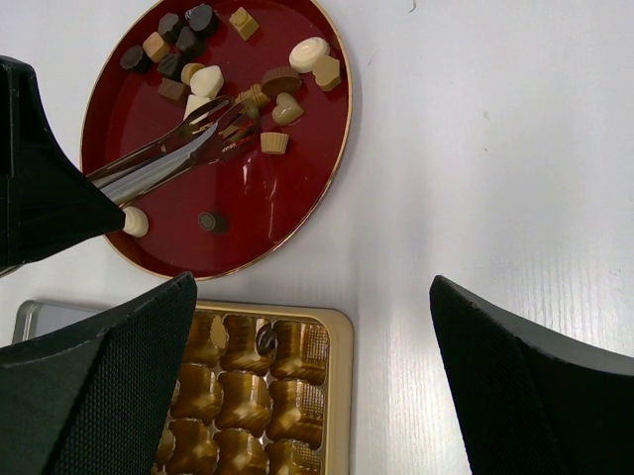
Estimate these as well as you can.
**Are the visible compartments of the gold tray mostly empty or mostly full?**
The visible compartments are mostly empty.

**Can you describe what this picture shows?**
A robot's or hand-held gripper's dark fingers are over a white table holding a red plate of assorted chocolates with tongs and a gold compartmented tray.

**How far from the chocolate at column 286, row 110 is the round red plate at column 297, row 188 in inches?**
2.8

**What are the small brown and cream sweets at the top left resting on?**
They are resting on a round red plate.

